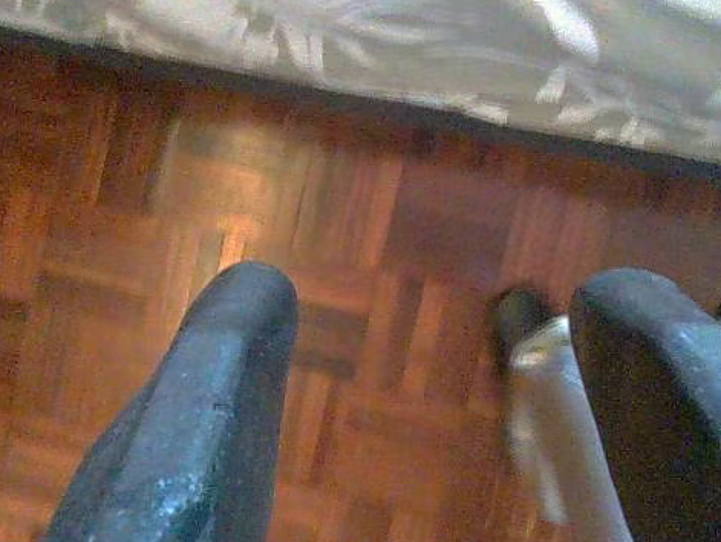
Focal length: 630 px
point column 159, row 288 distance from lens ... 702 millimetres
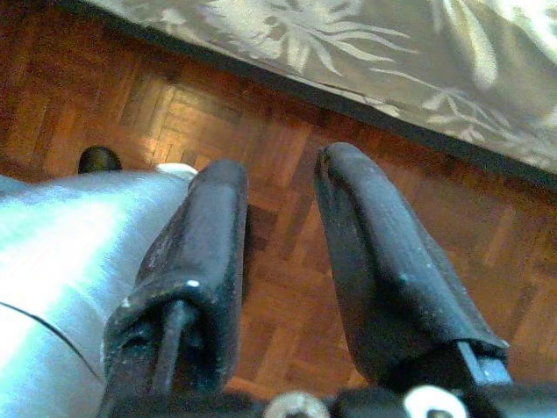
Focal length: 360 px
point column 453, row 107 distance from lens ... 466 millimetres
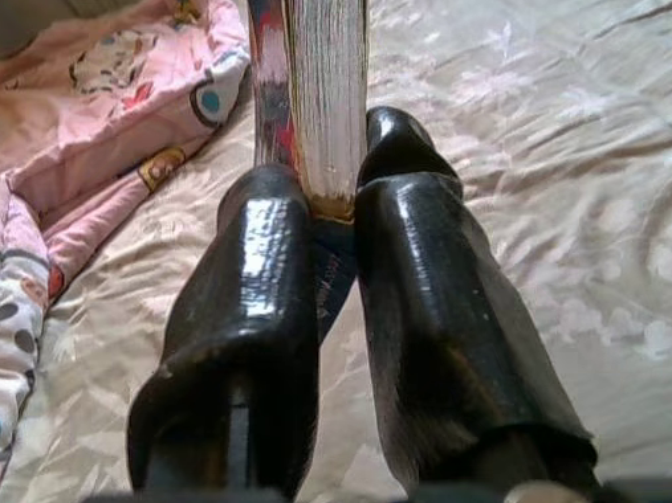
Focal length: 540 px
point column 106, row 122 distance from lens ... 627 millimetres
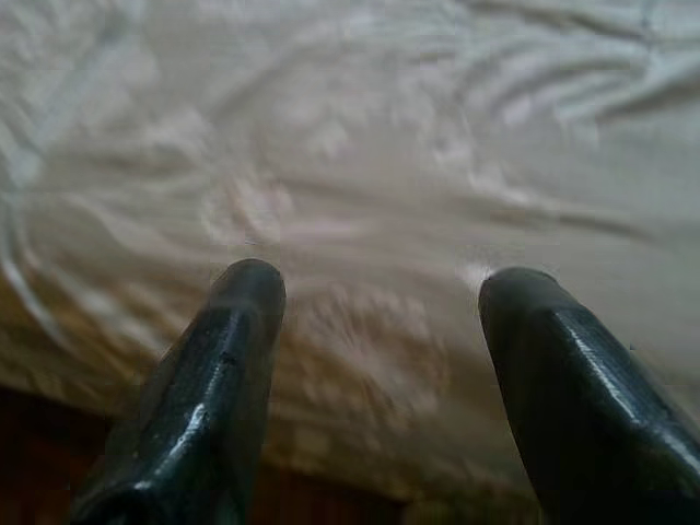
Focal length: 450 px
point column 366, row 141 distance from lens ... 302 millimetres
